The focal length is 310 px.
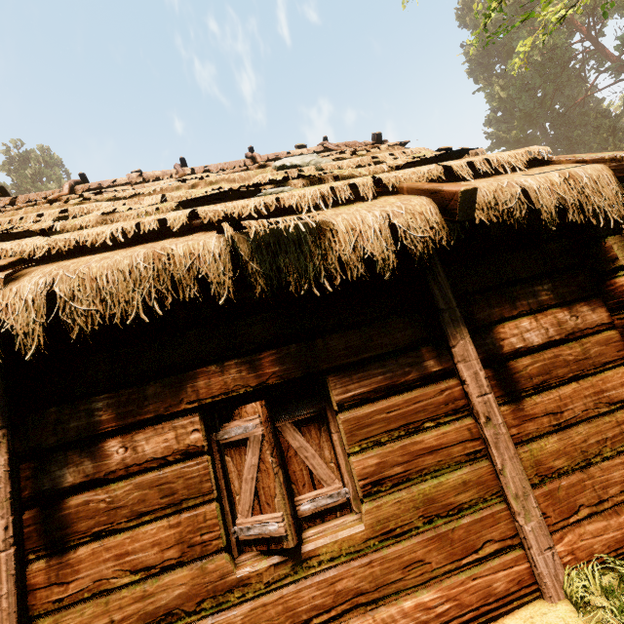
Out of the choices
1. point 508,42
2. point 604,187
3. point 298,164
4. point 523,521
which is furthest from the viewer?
point 508,42

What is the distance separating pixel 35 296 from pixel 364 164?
4.64 metres

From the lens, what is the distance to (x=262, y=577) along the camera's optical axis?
241cm

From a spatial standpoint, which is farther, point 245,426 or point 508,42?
point 508,42

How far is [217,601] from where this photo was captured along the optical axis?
235 cm

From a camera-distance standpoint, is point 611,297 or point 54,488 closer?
point 54,488

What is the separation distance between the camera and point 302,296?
3.04 meters

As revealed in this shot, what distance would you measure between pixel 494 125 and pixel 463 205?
7910 centimetres

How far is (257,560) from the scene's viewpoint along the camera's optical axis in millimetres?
2496

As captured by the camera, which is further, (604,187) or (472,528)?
(604,187)

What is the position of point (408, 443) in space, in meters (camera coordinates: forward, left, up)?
(2.77, -0.85, -1.17)

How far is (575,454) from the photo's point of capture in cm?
289

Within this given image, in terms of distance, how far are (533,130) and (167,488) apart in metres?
81.8

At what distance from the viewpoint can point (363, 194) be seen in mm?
3412

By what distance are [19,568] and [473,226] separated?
4.95 metres

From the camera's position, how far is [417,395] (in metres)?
2.89

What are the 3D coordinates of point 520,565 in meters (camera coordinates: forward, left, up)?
(2.61, -1.74, -2.12)

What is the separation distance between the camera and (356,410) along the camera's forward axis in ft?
9.24

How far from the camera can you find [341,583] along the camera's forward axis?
2.45 metres

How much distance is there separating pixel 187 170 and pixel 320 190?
5.14 m

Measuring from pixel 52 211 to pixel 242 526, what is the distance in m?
4.89

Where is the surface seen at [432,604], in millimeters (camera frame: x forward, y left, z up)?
(2475, -955, -2316)

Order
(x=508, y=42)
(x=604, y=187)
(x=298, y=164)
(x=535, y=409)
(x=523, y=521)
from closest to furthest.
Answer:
(x=523, y=521)
(x=535, y=409)
(x=604, y=187)
(x=298, y=164)
(x=508, y=42)
